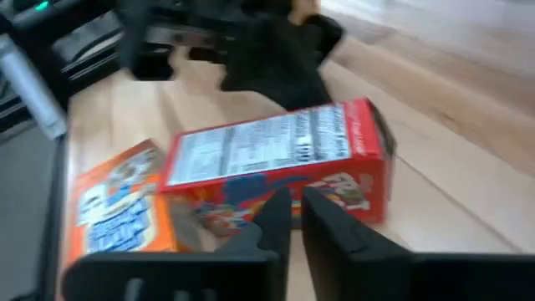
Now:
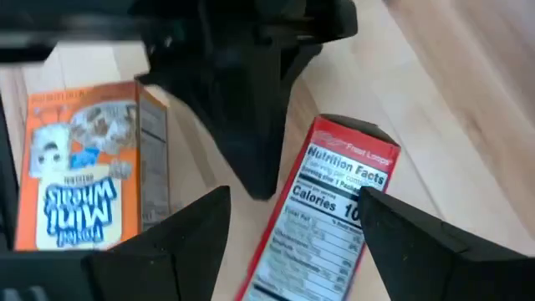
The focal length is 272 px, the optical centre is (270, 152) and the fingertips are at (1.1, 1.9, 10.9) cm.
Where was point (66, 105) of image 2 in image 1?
[102, 171]
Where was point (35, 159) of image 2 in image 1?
[80, 213]
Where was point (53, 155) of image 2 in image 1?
[94, 205]
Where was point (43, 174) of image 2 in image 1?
[87, 219]
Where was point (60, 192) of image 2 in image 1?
[98, 226]
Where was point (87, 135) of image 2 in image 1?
[119, 181]
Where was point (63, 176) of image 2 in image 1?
[102, 214]
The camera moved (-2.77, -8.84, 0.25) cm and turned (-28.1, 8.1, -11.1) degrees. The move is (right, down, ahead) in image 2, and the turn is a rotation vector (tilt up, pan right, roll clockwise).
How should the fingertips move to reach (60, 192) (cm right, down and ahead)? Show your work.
In image 1: (98, 226)
Lens distortion: small
With the camera's turn undone = (98, 226) rotated by (28.1, -8.1, 11.1) degrees = (35, 47)
Parallax in y = 47 − 192 = -145 px
Pixels from centre = 47 − 152 = -105 px
Depth = (focal length × move down − pixels from centre × move ahead) ÷ parallax = (272 × (-8.84) − (-105) × 0.25) ÷ (-145) = (-2404.48 − (-26.25)) ÷ (-145) = -2378.23 ÷ (-145) = 16.4 cm
Right of the camera ≈ -12.9 cm
Down from the camera ≈ 2.5 cm
From the fingertips = (right, down, depth) − fingertips = (-12.9, 2.5, 16.4) − (1.1, 1.9, 10.9) = (-14.0, 0.6, 5.5) cm
Is that point where the fingertips would close? no
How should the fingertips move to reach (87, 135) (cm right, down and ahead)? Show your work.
In image 1: (119, 181)
Lens distortion: small
With the camera's turn undone = (119, 181) rotated by (28.1, -8.1, 11.1) degrees = (54, -4)
Parallax in y = -4 − 135 = -139 px
Pixels from centre = -4 − 152 = -156 px
Depth = (focal length × move down − pixels from centre × move ahead) ÷ parallax = (272 × (-8.84) − (-156) × 0.25) ÷ (-139) = (-2404.48 − (-39)) ÷ (-139) = -2365.48 ÷ (-139) = 17.0 cm
Right of the camera ≈ -11.6 cm
Down from the camera ≈ -1.0 cm
From the fingertips = (right, down, depth) − fingertips = (-11.6, -1.0, 17.0) − (1.1, 1.9, 10.9) = (-12.7, -2.9, 6.1) cm
Is that point where the fingertips would close? no
